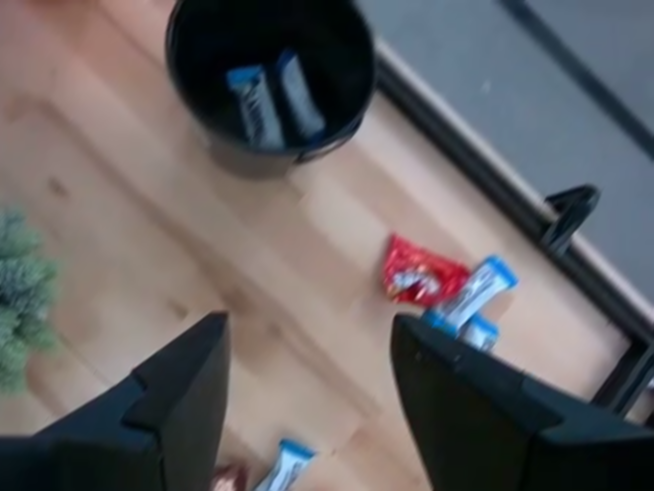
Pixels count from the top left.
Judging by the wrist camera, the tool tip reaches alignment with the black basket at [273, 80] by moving up.
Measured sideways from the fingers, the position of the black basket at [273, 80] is 1.6 cm to the left.
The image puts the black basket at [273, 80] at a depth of 42.5 cm.
